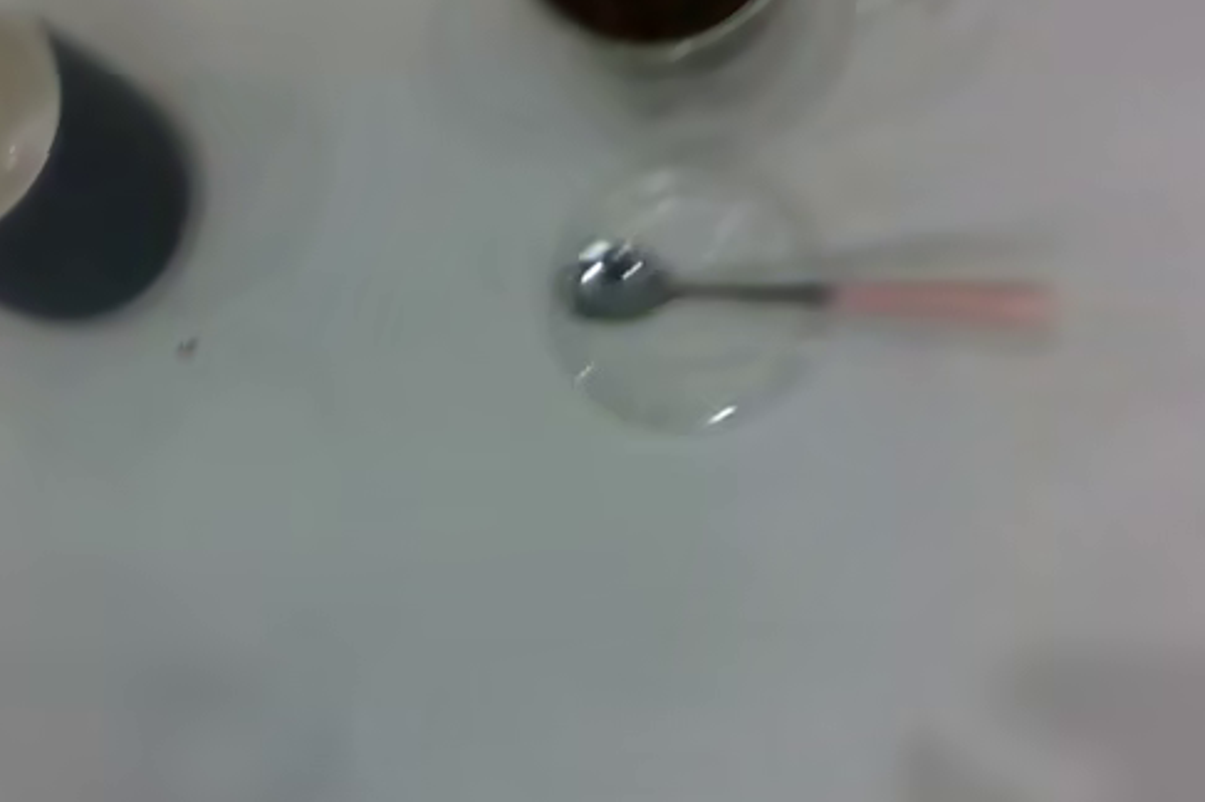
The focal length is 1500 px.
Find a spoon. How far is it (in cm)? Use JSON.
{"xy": [614, 280], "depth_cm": 49.2}
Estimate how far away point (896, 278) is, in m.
0.467
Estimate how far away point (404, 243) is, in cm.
51.6
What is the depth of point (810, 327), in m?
0.472
